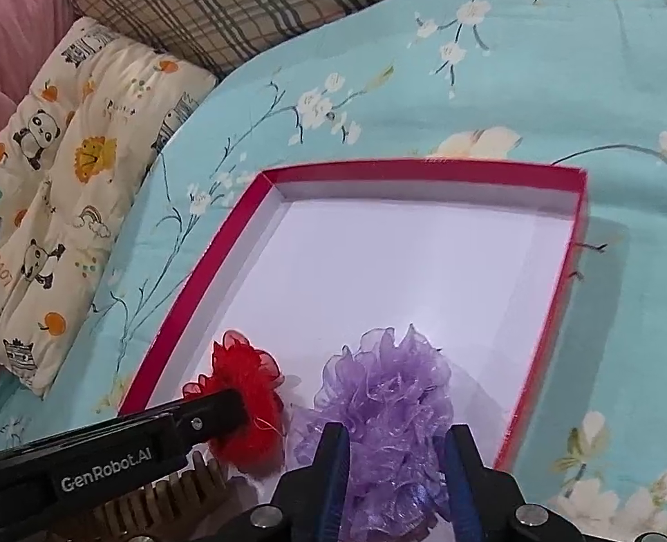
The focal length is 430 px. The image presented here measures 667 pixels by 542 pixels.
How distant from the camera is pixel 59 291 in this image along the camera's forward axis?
1.292ft

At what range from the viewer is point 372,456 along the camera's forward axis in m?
0.13

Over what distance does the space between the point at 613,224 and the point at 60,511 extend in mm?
235

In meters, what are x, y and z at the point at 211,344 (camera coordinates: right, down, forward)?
(-0.077, 0.044, 0.256)

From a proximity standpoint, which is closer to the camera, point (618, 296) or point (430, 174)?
point (618, 296)

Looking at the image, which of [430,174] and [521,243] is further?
[430,174]

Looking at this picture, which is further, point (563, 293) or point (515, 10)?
point (515, 10)

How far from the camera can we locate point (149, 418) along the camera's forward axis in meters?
0.13

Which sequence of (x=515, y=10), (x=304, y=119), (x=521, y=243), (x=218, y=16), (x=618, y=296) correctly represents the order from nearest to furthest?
(x=618, y=296) < (x=521, y=243) < (x=515, y=10) < (x=304, y=119) < (x=218, y=16)

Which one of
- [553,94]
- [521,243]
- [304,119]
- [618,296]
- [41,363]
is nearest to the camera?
[618,296]

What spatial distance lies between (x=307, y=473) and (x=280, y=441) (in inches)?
3.47

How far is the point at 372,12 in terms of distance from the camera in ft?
1.07

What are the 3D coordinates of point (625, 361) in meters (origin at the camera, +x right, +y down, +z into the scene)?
(0.107, 0.031, 0.128)

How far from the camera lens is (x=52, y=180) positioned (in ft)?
1.40

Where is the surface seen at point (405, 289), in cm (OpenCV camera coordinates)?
(3.4, 0.9, 20.1)

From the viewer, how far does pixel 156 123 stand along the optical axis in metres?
0.45

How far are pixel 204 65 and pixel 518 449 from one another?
1.818ft

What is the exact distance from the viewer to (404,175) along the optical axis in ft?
0.73

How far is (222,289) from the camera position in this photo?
0.895 feet

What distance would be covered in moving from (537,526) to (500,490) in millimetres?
16

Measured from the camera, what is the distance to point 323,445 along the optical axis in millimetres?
107

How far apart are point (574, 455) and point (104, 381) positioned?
1.080 feet

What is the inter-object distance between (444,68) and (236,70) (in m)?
0.28
